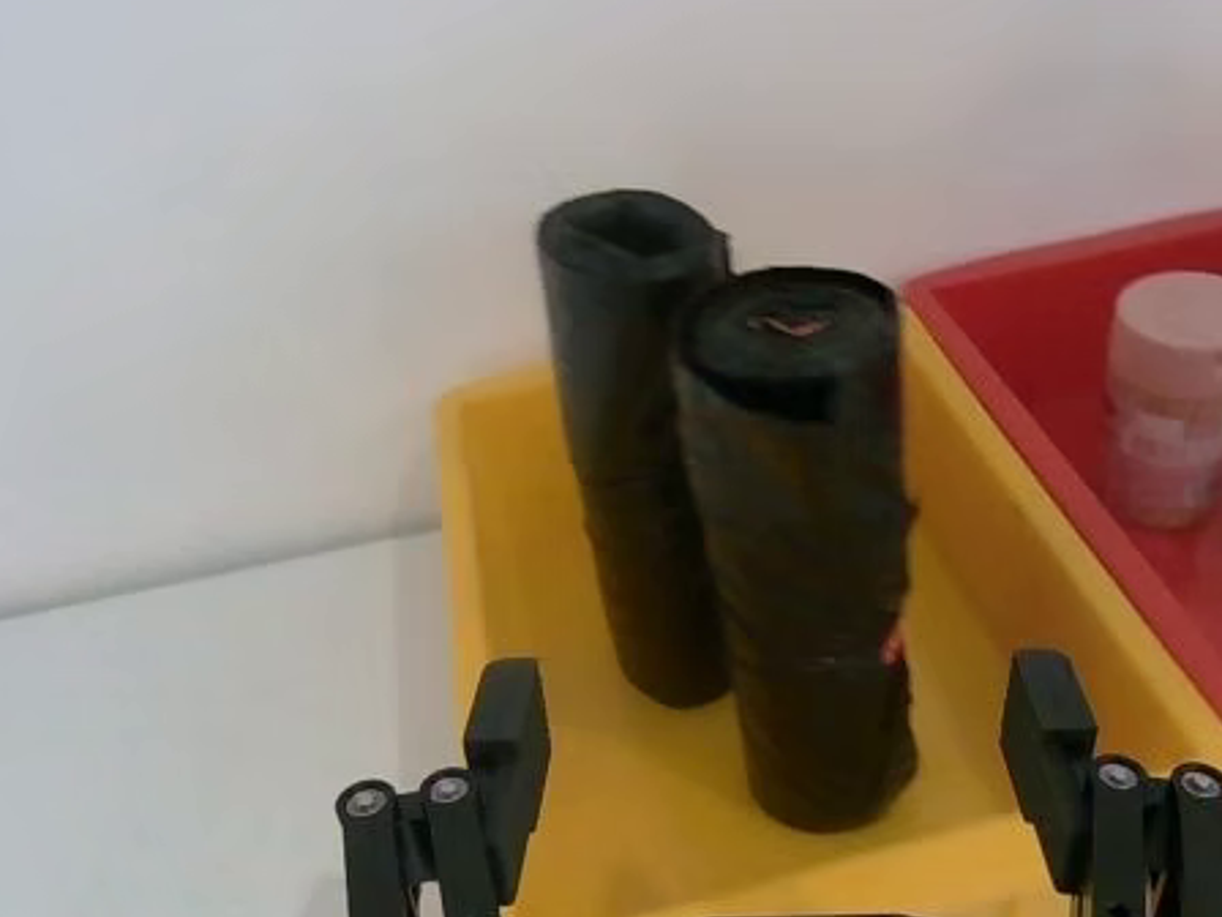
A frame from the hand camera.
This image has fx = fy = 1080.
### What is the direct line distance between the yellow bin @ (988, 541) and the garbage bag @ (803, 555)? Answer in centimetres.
13.4

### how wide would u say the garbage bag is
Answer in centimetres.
4.7

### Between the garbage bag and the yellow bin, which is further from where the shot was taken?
yellow bin

